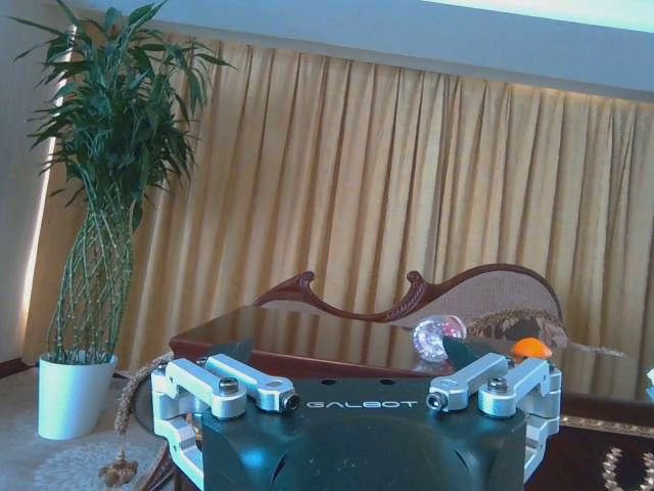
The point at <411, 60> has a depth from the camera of 8.7 ft.
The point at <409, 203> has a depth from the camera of 8.8 ft.
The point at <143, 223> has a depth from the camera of 8.6 ft.
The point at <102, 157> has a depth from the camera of 6.1 ft.
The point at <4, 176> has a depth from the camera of 7.5 ft.
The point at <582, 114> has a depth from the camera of 9.1 ft.
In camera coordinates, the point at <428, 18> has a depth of 6.8 ft.
